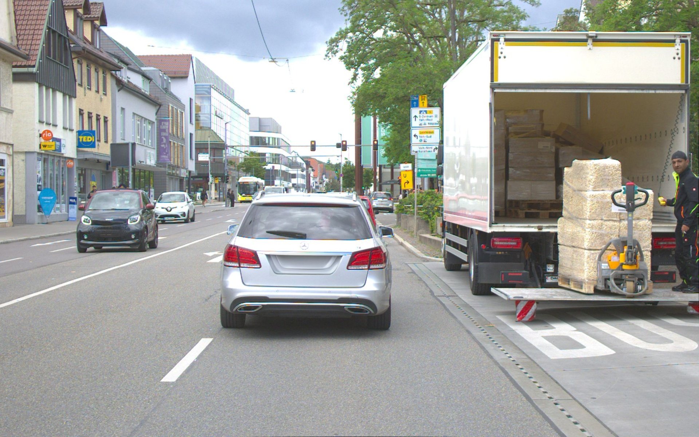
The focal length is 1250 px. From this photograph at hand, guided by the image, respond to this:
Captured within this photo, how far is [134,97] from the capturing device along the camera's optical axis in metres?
77.5

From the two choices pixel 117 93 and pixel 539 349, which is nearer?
pixel 539 349

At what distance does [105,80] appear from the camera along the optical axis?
69.3m

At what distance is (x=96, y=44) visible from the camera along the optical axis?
218 ft

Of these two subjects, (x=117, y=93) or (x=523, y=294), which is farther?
(x=117, y=93)

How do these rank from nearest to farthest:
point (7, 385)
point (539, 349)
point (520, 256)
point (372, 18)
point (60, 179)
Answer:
point (7, 385)
point (539, 349)
point (520, 256)
point (60, 179)
point (372, 18)

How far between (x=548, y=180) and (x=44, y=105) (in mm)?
38939

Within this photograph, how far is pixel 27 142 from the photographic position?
55398 millimetres

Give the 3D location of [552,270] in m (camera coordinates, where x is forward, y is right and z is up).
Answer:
(16.32, 2.69, -0.73)

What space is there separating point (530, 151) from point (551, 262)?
4431mm

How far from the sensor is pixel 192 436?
7.82 meters

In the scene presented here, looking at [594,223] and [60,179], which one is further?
[60,179]

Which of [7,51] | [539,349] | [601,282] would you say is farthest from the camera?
[7,51]

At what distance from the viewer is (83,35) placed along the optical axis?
210 ft

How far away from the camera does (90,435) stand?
7761 mm

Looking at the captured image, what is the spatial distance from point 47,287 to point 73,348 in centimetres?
697

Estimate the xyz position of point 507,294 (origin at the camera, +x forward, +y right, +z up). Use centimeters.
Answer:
(1536, 197, -98)

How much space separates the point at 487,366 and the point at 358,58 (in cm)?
5687

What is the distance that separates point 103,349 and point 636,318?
20.8 feet

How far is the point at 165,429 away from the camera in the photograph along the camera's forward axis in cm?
798

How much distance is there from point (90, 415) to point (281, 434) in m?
1.43

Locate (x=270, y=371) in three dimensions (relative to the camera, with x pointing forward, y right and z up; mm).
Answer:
(10720, -660, -1344)

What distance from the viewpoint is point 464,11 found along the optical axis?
6661 centimetres
